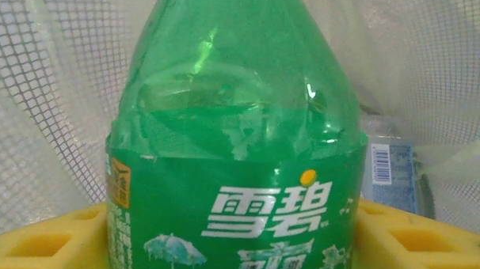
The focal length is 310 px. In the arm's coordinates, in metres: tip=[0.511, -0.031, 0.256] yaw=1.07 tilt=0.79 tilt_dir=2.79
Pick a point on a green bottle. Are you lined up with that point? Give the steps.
Green bottle: pixel (234, 135)
Spot straight below the gripper: (231, 213)
Gap right in the image ≈ 0.008 m
Gap up in the image ≈ 0.015 m
Image right, in the arm's axes = (cos(yaw), sin(yaw)) = (cos(1.07), sin(1.07)) = (0.480, 0.877)
Image up, in the arm's axes = (-sin(yaw), cos(yaw)) = (-0.877, 0.480)
Move = gap right × image right + gap up × image up = 0.008 × (0.480, 0.877) + 0.015 × (-0.877, 0.480) = (-0.009, 0.014) m
Goal = tip + move = (0.511, -0.031) + (-0.009, 0.014) = (0.502, -0.017) m
Length of the move = √((-0.009)² + 0.014²) = 0.017 m
Lined up (within 0.02 m)? 0.017 < 0.02, so yes
